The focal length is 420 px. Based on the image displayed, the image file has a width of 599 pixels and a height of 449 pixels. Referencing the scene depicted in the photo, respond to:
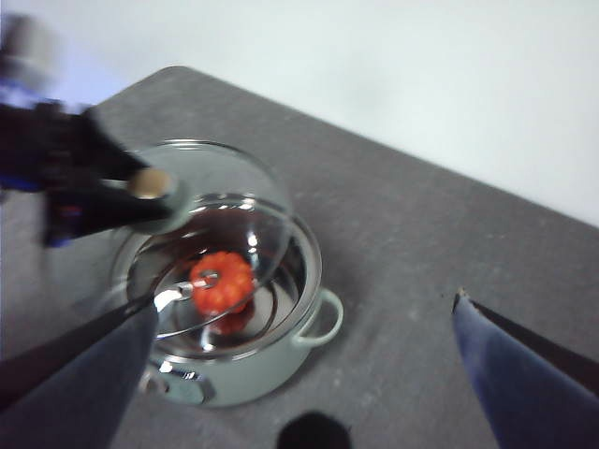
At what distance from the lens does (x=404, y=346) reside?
57.2cm

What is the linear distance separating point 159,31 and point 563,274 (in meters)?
0.98

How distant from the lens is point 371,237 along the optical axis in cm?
70.0

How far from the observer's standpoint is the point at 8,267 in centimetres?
61.9

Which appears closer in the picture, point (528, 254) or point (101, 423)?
point (101, 423)

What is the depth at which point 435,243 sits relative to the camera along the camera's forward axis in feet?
2.29

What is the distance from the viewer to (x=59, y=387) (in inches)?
3.26

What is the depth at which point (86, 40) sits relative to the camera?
1.18m

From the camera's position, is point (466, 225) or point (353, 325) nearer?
point (353, 325)

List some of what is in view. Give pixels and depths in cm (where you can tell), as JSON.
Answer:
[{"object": "pot", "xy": [267, 369], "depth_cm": 44.9}, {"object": "lid", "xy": [216, 179]}, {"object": "orange-red pumpkin", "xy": [223, 283], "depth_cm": 50.2}]

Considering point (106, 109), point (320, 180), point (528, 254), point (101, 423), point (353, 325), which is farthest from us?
point (106, 109)

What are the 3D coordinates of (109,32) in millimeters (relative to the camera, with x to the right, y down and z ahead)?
(-510, -495, 1098)

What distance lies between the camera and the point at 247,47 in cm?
90.6

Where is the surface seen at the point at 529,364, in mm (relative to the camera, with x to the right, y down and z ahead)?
(49, 31, 94)

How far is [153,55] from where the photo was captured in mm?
1076

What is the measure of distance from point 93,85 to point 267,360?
1.19 meters

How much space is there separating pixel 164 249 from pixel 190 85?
1.853 ft

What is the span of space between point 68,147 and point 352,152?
0.60 m
